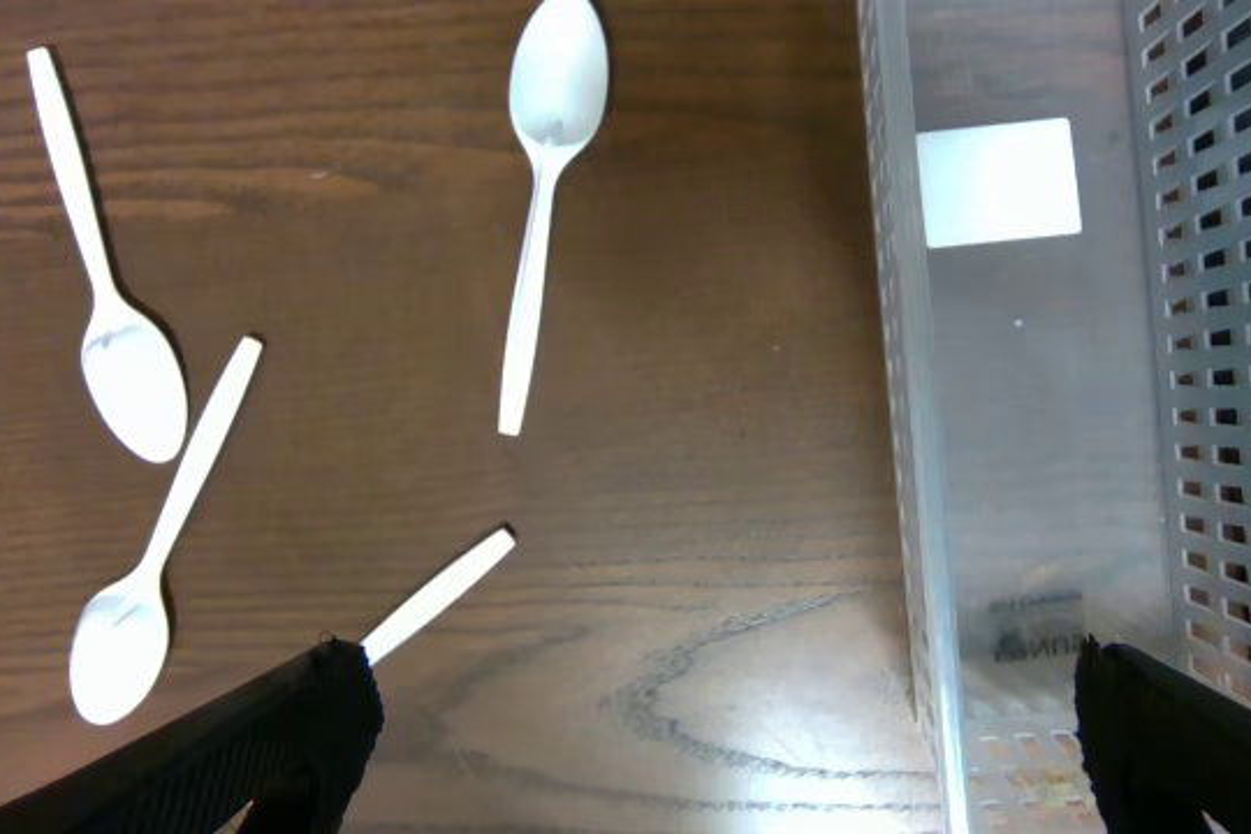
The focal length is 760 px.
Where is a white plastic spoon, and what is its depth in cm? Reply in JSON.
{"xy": [121, 638], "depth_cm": 29.8}
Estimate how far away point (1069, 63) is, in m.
0.291
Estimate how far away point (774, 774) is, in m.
0.297
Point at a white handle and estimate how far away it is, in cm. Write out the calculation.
Pixel: (66, 154)
Edge pixels: (35, 49), (105, 296)
Size in pixels = sqrt((105 - 35)^2 + (296 - 49)^2) = 257 px
Real size ≈ 10.2 cm
Distance from the camera = focal length * real size / size in pixels = 760 * 10.2 / 257 = 30.2 cm
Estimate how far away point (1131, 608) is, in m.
0.292
